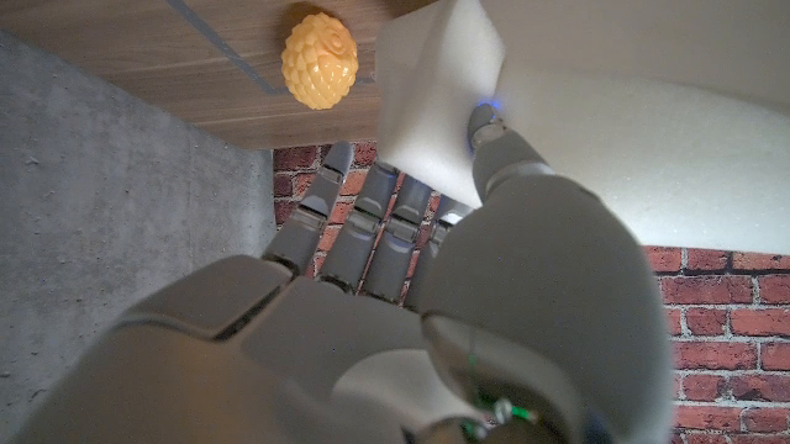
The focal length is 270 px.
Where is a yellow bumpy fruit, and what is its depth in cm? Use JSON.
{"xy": [320, 61], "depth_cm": 30.1}
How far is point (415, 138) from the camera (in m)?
0.11
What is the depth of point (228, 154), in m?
0.69
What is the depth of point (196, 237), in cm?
58.8
